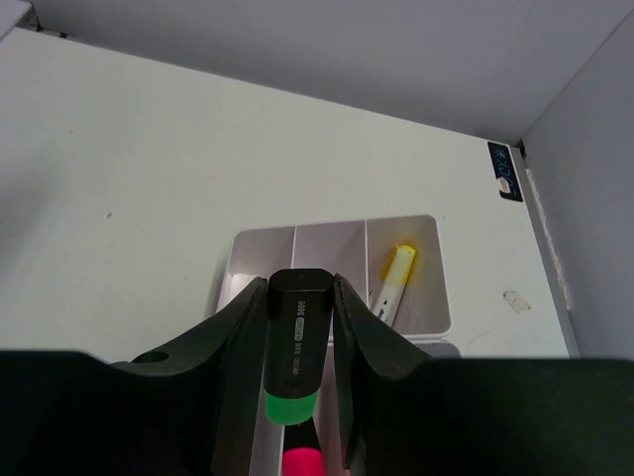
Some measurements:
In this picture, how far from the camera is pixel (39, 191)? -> 37.2 cm.
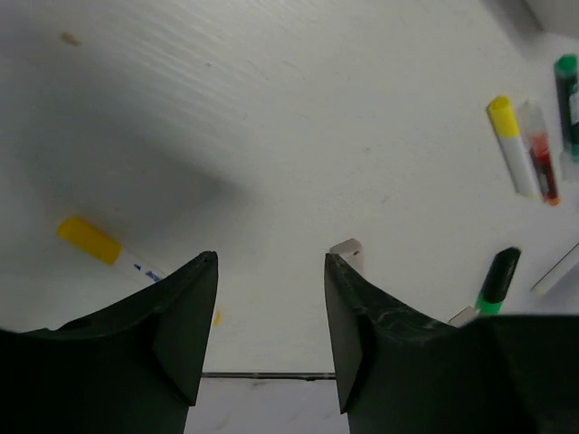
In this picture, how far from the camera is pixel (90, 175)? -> 16.6 cm.
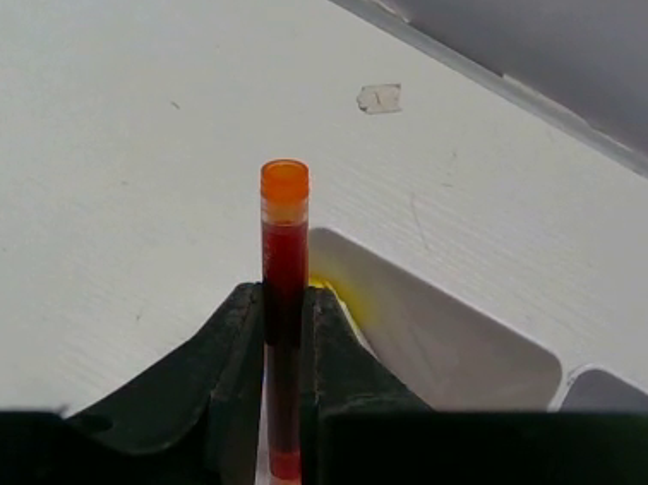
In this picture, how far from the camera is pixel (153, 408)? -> 8.0 cm.
